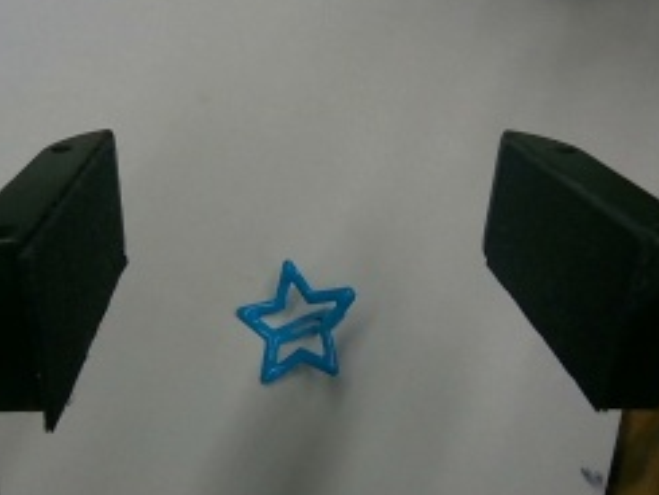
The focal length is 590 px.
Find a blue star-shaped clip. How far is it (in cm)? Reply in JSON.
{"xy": [316, 324], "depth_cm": 15.6}
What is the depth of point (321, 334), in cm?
15.4
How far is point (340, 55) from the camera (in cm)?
20.7
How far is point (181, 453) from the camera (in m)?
0.14
